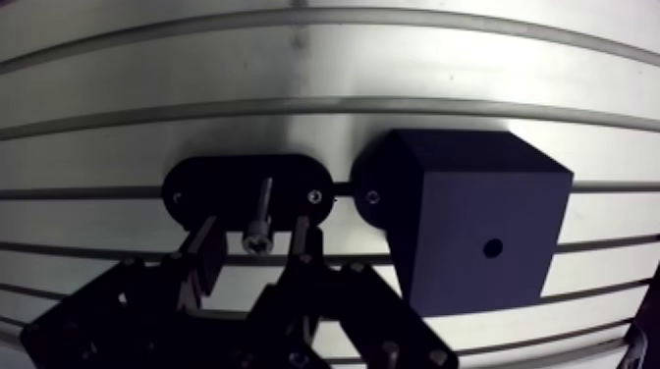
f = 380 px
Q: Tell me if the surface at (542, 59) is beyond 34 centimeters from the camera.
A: no
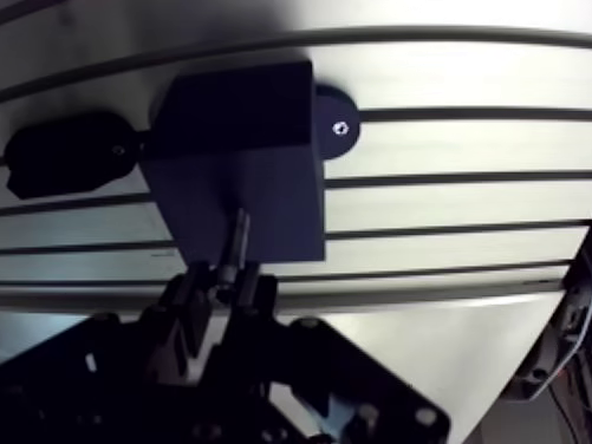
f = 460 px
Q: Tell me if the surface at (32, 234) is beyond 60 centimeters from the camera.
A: no
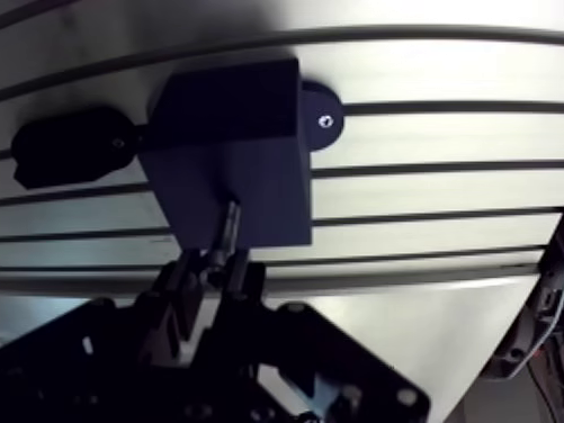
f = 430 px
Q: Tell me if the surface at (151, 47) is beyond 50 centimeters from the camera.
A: no
